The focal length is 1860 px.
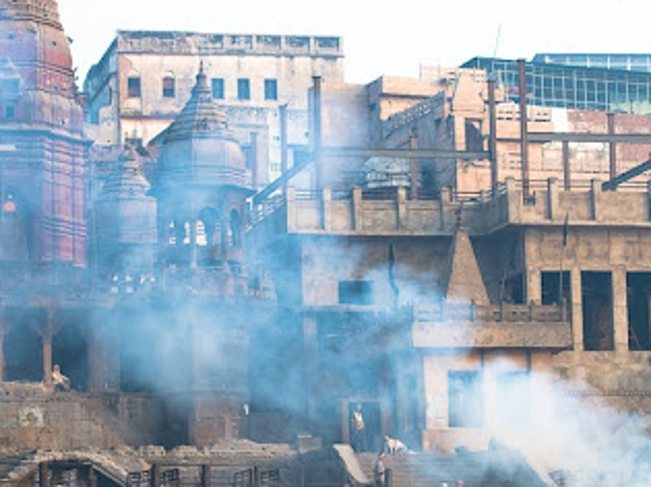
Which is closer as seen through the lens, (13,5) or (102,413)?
(102,413)

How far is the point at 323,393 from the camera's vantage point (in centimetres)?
5156

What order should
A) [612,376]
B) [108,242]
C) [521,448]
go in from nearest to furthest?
1. [521,448]
2. [612,376]
3. [108,242]

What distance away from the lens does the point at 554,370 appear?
166 feet

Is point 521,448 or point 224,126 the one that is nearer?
point 521,448

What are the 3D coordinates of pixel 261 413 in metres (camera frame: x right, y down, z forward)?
(-1.79, 4.75, 51.88)

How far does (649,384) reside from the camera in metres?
52.1

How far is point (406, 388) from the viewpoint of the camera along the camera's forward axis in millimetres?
48951

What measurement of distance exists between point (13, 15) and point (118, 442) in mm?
16699

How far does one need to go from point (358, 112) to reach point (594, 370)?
22.9 m

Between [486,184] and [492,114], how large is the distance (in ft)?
25.5

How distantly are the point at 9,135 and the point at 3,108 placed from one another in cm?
106

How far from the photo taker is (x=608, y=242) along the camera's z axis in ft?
174

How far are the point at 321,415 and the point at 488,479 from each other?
9.62 meters

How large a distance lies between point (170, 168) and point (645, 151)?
77.6 feet

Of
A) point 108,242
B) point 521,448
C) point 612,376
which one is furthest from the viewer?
point 108,242

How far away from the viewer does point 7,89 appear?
5804 cm

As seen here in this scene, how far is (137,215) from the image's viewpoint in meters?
62.1

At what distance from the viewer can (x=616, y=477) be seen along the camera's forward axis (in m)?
47.1

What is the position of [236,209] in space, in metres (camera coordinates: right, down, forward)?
(-2.76, -1.06, 58.06)

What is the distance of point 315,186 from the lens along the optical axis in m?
59.2

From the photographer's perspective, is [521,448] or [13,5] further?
[13,5]

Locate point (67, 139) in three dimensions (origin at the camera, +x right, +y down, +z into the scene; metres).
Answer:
(-8.14, -3.29, 58.98)
